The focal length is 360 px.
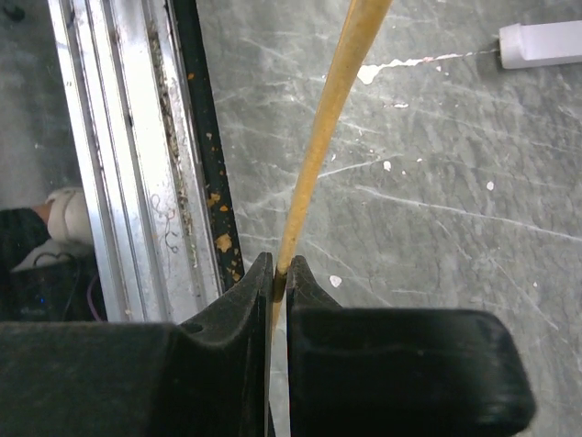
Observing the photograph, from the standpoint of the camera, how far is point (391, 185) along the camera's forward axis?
30.6 cm

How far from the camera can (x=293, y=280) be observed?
10.9cm

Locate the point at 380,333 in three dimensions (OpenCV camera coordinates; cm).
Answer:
(0.8, 1.1, 3.3)

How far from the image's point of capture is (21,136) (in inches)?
11.05

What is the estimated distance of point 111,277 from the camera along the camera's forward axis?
0.942ft

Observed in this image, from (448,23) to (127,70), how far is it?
274mm

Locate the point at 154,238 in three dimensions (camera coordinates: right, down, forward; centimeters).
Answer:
(-10.9, 1.6, 29.1)

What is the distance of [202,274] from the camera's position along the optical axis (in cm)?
29.5

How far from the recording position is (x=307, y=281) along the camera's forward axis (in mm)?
108

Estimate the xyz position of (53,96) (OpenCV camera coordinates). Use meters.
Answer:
(-0.186, -0.095, 0.283)

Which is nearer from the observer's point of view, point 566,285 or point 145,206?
point 145,206

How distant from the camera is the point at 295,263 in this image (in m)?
0.126

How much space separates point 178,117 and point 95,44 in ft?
0.280

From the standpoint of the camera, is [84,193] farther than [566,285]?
No

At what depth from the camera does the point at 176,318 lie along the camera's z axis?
0.963ft

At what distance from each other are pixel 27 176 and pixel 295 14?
9.89 inches

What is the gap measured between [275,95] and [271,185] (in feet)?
0.247

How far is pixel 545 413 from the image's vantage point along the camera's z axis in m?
0.319

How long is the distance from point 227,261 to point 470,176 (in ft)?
0.729

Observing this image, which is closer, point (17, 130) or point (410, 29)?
point (17, 130)

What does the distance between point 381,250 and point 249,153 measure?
13.7cm
